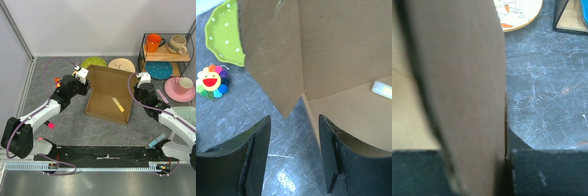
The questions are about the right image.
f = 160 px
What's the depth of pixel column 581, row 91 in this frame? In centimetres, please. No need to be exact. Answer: 29 cm
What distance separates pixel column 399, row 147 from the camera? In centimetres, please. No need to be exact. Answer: 29 cm
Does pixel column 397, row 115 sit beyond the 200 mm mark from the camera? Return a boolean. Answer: True
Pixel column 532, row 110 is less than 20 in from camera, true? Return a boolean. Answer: True
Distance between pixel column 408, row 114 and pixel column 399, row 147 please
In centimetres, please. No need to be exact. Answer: 6 cm
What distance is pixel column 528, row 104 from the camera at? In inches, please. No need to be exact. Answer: 12 in
